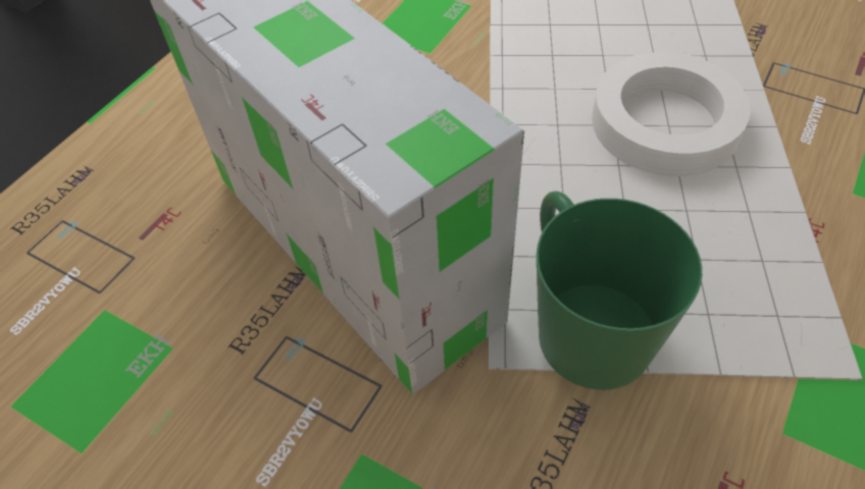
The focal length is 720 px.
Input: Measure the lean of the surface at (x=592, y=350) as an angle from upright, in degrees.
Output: 5
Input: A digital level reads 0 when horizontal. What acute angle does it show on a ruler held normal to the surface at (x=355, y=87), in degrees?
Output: 90
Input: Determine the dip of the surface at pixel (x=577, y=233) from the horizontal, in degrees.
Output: 85
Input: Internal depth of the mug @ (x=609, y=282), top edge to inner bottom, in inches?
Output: 3
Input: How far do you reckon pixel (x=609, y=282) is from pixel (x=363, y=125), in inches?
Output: 8
